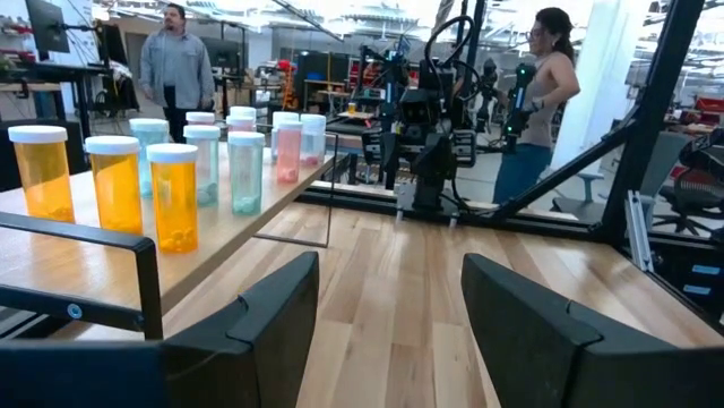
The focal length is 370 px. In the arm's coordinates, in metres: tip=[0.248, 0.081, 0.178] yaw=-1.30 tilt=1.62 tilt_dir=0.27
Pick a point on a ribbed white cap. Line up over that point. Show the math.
Ribbed white cap: pixel (102, 145)
Going straight down, the gripper lands: below the image
Offset right in the image ~ -0.160 m
Offset up in the image ~ 0.107 m
Image right, in the arm's axes = (cos(yaw), sin(yaw)) = (cos(-1.30), sin(-1.30)) = (0.267, -0.964)
Image up, in the arm's axes = (-sin(yaw), cos(yaw)) = (0.964, 0.267)
Move = offset right * image right + offset up * image up = -0.160 * (0.267, -0.964) + 0.107 * (0.964, 0.267) = (0.060, 0.183) m
New position = tip + move = (0.248, 0.081) + (0.060, 0.183) = (0.308, 0.264) m
Distance to move = sqrt(0.060**2 + 0.183**2) = 0.193 m
Lined up to begin with (within 0.02 m)? 0.193 >= 0.02, so no
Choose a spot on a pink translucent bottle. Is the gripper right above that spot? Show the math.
Pink translucent bottle: pixel (290, 128)
Going straight down, the gripper lands: below the image
Offset right in the image ~ -0.088 m
Offset up in the image ~ 0.282 m
Image right, in the arm's axes = (cos(yaw), sin(yaw)) = (cos(-1.30), sin(-1.30)) = (0.267, -0.964)
Image up, in the arm's axes = (-sin(yaw), cos(yaw)) = (0.964, 0.267)
Move = offset right * image right + offset up * image up = -0.088 * (0.267, -0.964) + 0.282 * (0.964, 0.267) = (0.248, 0.160) m
New position = tip + move = (0.248, 0.081) + (0.248, 0.160) = (0.496, 0.241) m
Distance to move = sqrt(0.248**2 + 0.160**2) = 0.295 m
Lined up (within 0.02 m)? 0.295 >= 0.02, so no
